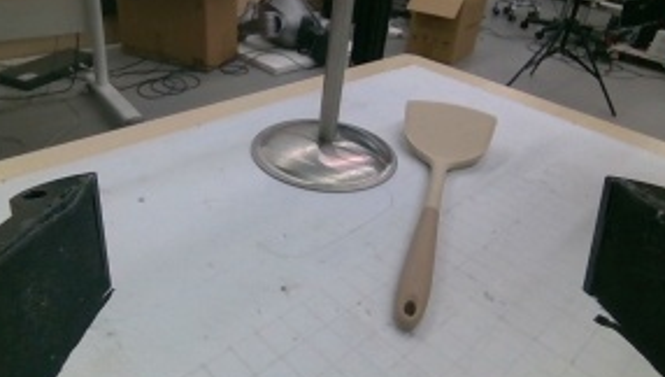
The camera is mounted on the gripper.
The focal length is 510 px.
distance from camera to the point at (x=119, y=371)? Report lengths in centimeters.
Roughly 28.0 centimeters from the viewpoint.
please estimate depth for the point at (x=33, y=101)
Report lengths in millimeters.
1902 millimeters.
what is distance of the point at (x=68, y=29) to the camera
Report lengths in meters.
1.816 meters from the camera.
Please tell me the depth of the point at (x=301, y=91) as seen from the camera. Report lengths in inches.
26.4 inches from the camera.
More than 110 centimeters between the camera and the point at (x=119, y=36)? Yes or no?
yes
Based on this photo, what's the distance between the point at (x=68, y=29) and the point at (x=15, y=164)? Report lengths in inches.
About 65.1 inches, straight-line.
